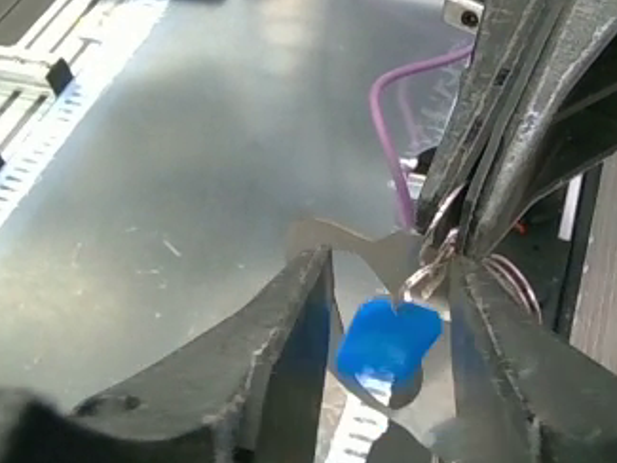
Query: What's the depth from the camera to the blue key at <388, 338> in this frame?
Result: Roughly 6.5 inches.
